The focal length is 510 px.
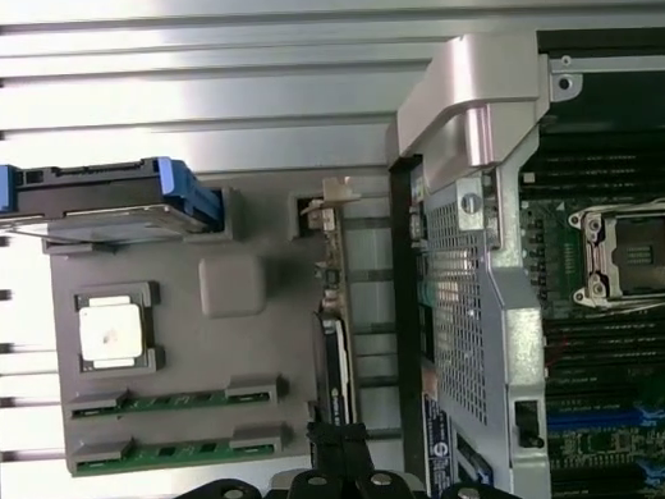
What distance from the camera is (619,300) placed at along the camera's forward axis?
0.372m

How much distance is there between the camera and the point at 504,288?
0.223 meters

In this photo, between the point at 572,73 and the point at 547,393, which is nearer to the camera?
the point at 572,73

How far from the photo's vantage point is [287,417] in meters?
0.364

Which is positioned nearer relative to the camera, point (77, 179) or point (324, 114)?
point (77, 179)

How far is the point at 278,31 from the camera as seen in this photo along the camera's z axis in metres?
0.385

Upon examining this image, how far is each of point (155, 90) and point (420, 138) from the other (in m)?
0.213

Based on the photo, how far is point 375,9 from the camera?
1.280 feet

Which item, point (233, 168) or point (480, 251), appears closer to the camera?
point (480, 251)

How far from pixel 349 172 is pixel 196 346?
172 mm

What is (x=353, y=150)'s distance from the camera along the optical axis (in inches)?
15.08

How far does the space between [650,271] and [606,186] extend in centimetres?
7.0

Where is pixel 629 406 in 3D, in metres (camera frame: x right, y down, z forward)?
(0.217, 0.114, 0.371)

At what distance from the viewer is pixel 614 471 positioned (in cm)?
36.9

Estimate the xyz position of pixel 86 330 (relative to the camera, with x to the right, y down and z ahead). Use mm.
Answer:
(-173, 57, 346)

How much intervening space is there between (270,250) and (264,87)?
12.4 cm

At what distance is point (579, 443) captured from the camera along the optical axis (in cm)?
36.9
